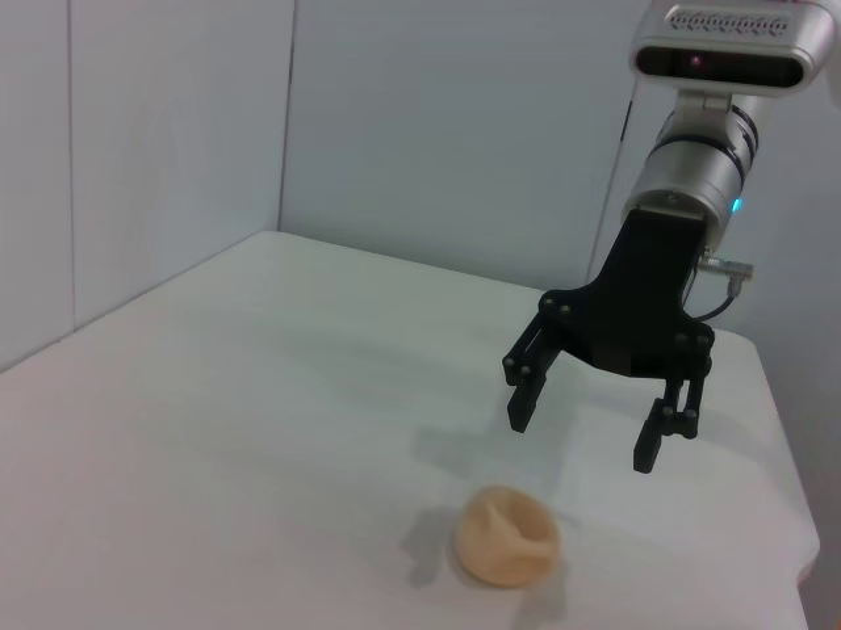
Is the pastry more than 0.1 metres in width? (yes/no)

no

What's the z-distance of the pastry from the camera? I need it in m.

0.451

